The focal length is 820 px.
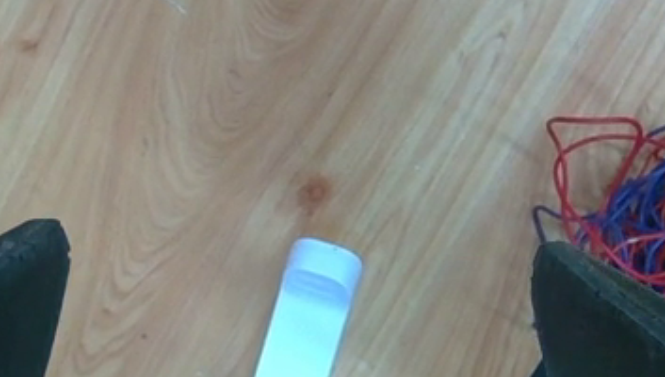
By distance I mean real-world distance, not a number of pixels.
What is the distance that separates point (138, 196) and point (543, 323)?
9.57 inches

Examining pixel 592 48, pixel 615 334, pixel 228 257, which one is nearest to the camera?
pixel 615 334

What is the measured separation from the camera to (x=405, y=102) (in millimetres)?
336

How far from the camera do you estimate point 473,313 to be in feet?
1.12

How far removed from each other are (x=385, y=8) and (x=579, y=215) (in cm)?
11.3

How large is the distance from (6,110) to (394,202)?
0.580 ft

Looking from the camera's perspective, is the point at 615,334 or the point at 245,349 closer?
the point at 615,334

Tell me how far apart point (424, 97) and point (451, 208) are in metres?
0.05

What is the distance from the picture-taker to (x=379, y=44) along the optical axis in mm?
334

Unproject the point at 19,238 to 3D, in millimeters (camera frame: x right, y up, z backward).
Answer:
(-52, -8, -133)

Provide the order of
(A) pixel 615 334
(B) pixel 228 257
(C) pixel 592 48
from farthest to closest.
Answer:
(B) pixel 228 257 > (C) pixel 592 48 > (A) pixel 615 334

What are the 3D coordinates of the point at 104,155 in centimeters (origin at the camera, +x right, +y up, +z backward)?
(-10.0, 1.5, -35.3)

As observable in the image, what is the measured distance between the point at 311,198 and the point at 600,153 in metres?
0.12

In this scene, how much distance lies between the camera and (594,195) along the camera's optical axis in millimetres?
332

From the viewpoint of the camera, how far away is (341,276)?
0.32 m

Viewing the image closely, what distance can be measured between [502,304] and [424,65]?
10.3 centimetres

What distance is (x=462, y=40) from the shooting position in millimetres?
330

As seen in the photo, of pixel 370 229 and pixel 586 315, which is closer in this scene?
pixel 586 315

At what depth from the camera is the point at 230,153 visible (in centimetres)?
34.7

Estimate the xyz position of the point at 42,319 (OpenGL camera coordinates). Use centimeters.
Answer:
(-4.9, -2.2, -13.7)

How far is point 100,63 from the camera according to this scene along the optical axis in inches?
13.73

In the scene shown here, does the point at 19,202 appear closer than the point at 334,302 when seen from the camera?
No

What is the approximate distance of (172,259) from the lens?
35.5 cm
